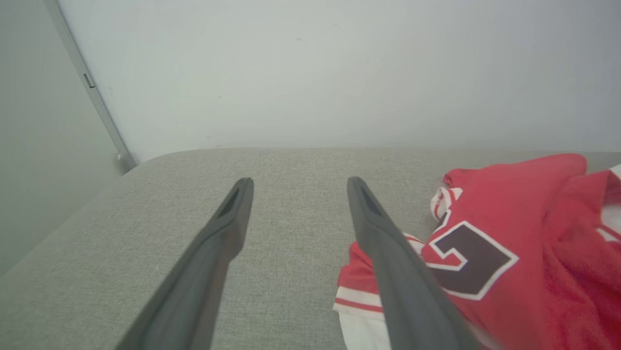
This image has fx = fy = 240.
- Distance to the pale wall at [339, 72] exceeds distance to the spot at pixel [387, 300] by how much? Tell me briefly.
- Something like 0.471 m.
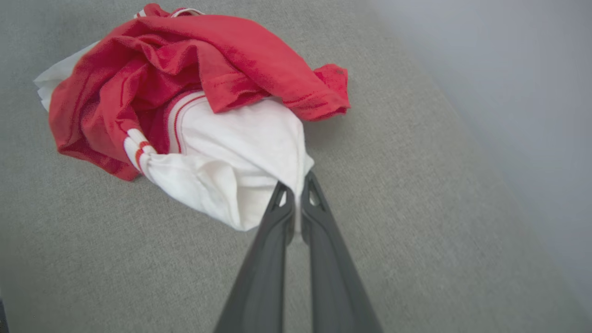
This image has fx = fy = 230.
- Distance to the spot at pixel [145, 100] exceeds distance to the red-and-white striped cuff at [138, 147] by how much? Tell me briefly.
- Something like 0.020 m.
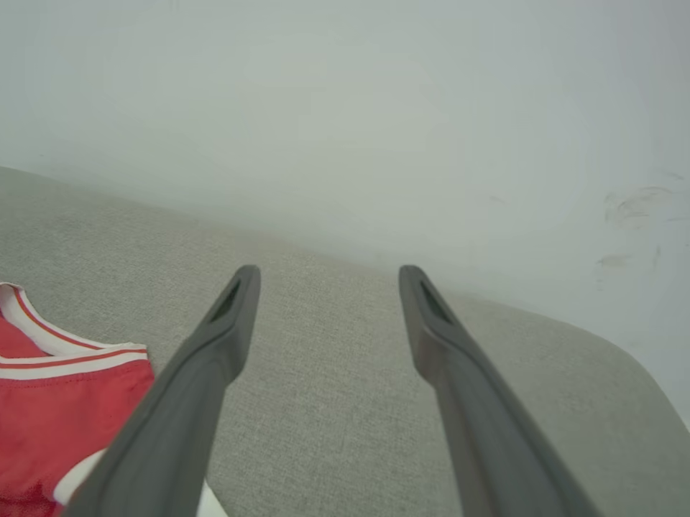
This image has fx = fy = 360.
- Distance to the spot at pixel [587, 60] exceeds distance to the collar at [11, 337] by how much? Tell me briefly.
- Something like 0.205 m.
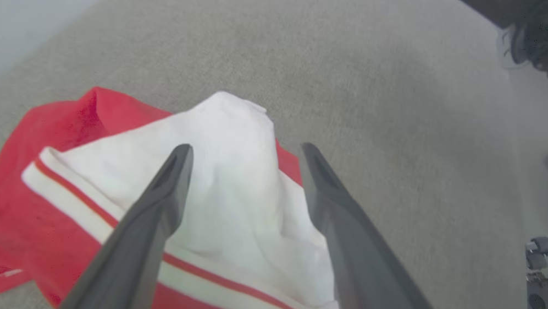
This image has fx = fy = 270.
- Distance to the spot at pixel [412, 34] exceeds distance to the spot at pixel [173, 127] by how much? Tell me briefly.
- Something like 0.173 m.
